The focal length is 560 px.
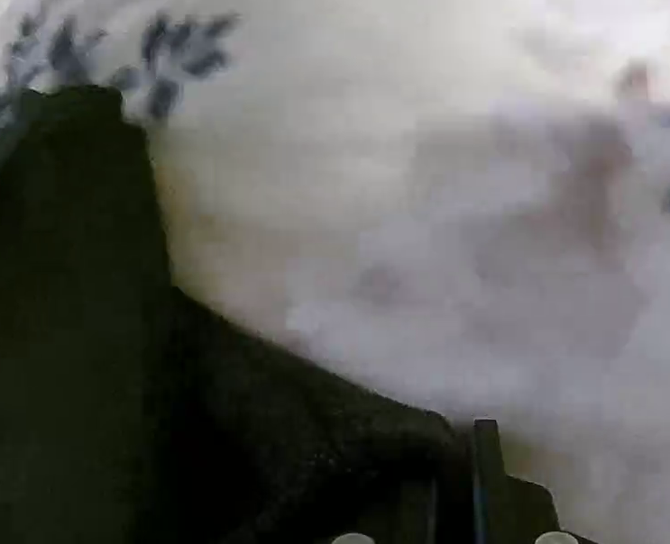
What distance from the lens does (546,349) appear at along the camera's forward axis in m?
0.14

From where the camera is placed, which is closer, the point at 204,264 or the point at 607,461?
the point at 607,461

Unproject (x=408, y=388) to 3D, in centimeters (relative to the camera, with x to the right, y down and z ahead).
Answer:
(1.9, 3.2, 14.7)

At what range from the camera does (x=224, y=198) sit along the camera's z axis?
188mm

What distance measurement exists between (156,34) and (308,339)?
0.16 m

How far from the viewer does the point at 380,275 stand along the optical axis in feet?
0.53

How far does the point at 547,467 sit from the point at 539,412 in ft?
0.05

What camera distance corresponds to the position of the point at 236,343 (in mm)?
161

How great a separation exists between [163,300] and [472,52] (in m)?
0.13

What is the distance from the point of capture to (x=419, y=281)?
15.7 centimetres

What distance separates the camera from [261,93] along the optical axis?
196 millimetres

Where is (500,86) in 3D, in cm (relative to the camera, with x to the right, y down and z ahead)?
(5.0, -6.0, 16.4)

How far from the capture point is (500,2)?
0.566ft

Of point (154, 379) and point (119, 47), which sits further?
point (119, 47)

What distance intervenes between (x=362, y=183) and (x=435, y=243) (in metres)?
0.03

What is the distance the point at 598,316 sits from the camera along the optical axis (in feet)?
0.45

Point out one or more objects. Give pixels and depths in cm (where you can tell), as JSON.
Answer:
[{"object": "floral blanket", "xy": [550, 87], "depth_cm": 15.8}, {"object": "black striped garment", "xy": [9, 358]}]
